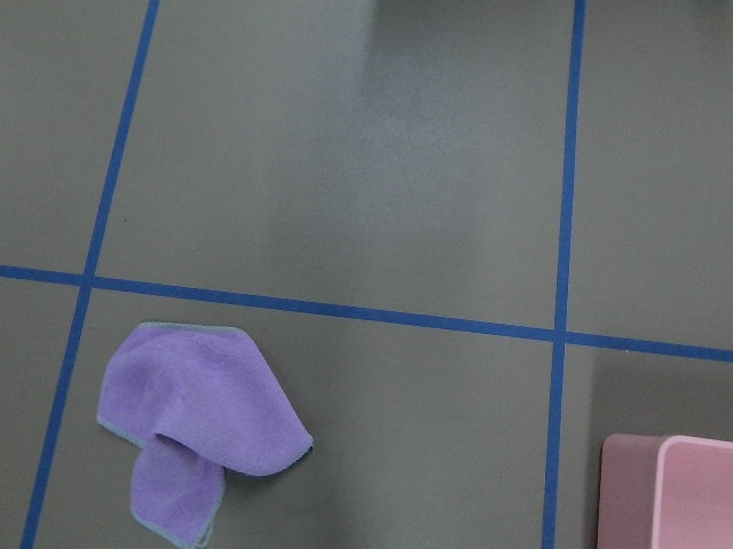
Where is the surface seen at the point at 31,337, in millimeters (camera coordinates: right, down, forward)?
(-281, 55, 442)

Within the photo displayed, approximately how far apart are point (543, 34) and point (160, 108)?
0.359 metres

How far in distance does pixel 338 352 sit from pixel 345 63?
10.42 inches

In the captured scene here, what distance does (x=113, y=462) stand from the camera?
0.423m

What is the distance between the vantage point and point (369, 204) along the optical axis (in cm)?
46.3

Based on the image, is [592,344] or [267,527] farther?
[592,344]

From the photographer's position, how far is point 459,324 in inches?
17.47

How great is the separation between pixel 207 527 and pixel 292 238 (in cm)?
24.1

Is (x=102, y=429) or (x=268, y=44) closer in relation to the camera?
(x=102, y=429)

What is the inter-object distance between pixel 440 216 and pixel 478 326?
0.328ft

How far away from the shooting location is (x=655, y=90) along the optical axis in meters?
0.483

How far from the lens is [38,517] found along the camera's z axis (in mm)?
415

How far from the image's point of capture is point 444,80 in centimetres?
48.5

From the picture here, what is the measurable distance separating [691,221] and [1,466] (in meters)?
0.610

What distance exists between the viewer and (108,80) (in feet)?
1.593

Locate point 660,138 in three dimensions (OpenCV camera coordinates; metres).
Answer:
(0.262, -0.120, 0.475)

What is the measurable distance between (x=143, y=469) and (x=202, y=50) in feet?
1.200

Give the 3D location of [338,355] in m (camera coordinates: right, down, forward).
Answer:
(-0.024, 0.068, 0.439)

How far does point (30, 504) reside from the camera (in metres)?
0.417

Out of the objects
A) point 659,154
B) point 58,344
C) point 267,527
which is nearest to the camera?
point 267,527

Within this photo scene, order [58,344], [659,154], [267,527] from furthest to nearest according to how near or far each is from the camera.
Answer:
[659,154] > [58,344] > [267,527]

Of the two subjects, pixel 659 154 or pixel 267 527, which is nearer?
pixel 267 527

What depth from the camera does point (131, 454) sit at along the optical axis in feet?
1.393
